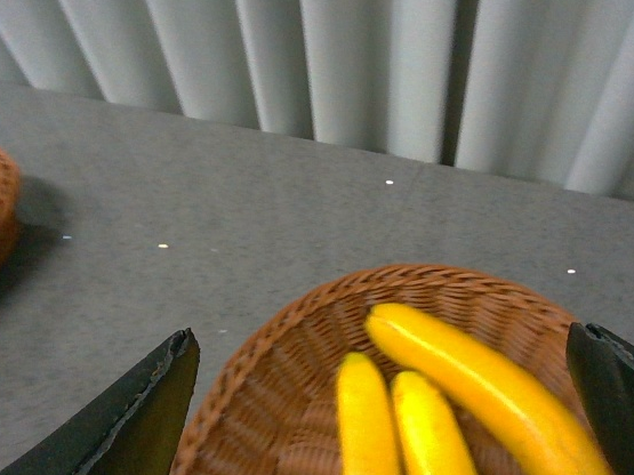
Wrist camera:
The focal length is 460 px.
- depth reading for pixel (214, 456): 26.2cm
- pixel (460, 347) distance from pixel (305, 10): 35.3cm
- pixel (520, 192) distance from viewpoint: 46.5cm
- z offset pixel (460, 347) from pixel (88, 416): 21.6cm
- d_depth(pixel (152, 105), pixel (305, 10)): 22.3cm
